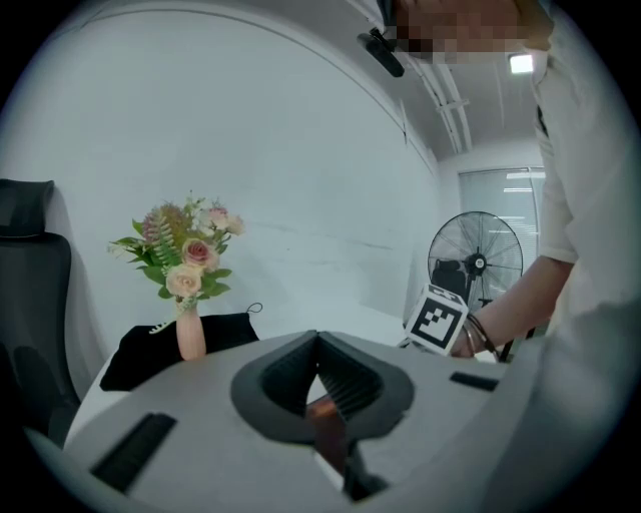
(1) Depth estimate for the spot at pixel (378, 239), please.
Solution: 815 millimeters
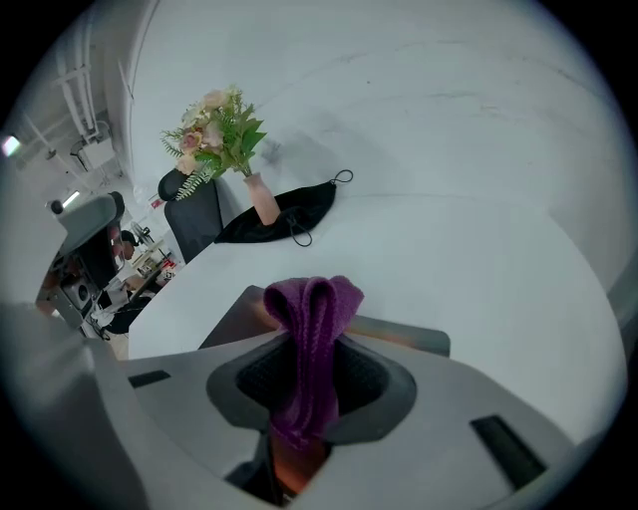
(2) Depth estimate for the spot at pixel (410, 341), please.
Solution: 100 millimeters
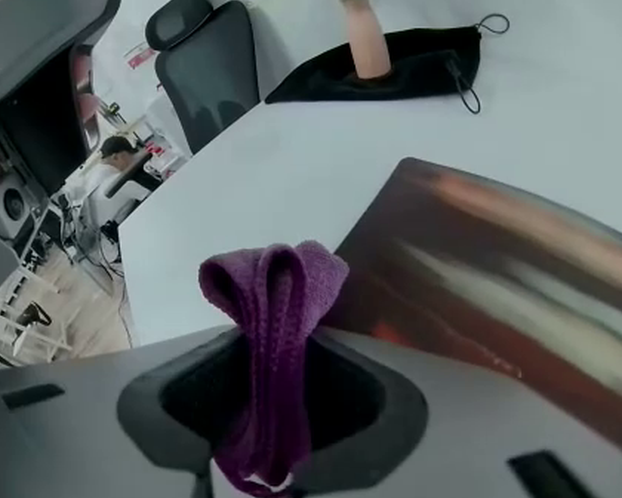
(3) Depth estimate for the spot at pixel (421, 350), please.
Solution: 113 millimeters
